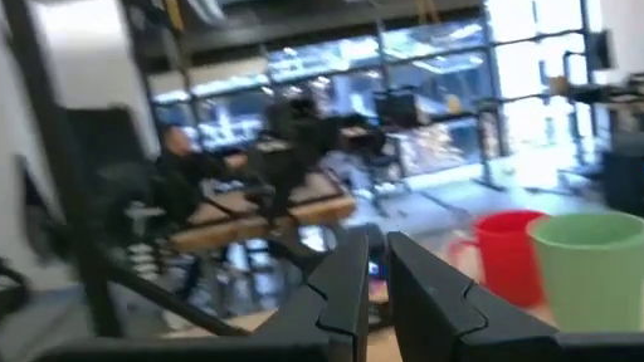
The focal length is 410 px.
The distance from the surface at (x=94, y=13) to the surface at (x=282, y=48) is 1.87 metres.
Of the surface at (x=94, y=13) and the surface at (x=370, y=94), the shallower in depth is the surface at (x=94, y=13).
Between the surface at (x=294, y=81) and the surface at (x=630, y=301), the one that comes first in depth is the surface at (x=630, y=301).
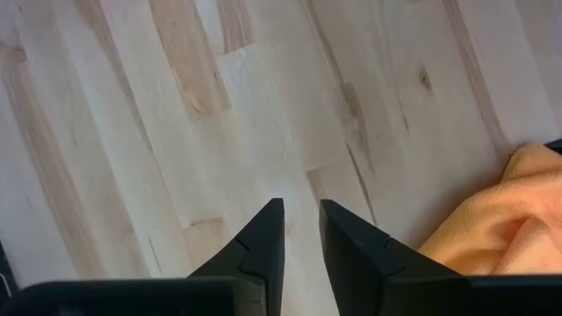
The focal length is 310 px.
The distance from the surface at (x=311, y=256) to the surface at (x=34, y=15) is 0.36 metres.
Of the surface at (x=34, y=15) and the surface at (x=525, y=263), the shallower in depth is the surface at (x=525, y=263).
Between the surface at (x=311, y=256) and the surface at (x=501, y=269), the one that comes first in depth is the surface at (x=501, y=269).
